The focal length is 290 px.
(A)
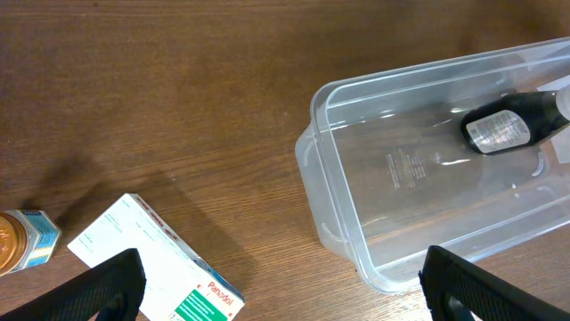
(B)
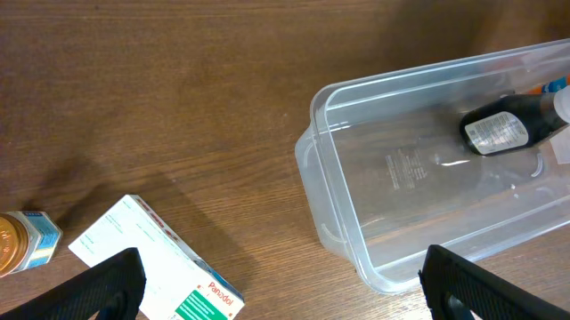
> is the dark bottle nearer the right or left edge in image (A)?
Right
